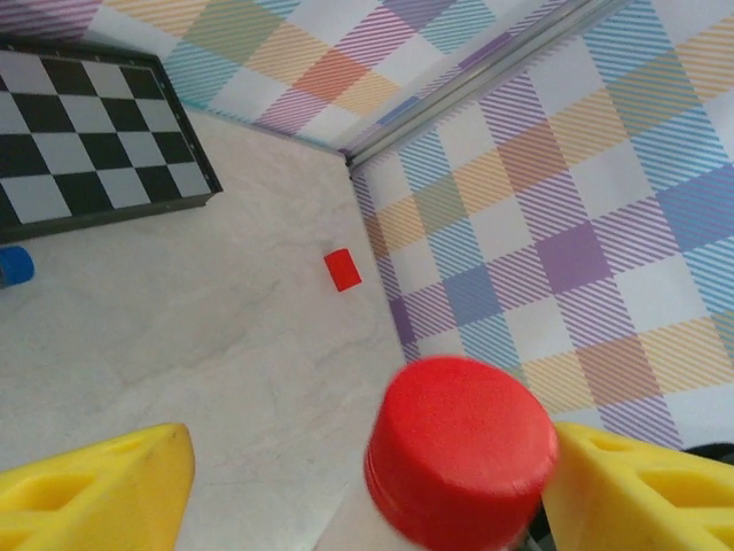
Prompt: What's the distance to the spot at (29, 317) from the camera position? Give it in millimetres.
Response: 376

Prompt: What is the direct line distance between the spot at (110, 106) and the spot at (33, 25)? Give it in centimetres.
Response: 10.7

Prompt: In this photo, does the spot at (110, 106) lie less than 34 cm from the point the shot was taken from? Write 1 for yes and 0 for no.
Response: 0

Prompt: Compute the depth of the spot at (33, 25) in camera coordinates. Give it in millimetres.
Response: 451

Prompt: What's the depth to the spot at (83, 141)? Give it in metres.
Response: 0.425

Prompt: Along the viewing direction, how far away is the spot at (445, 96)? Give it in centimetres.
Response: 77.4

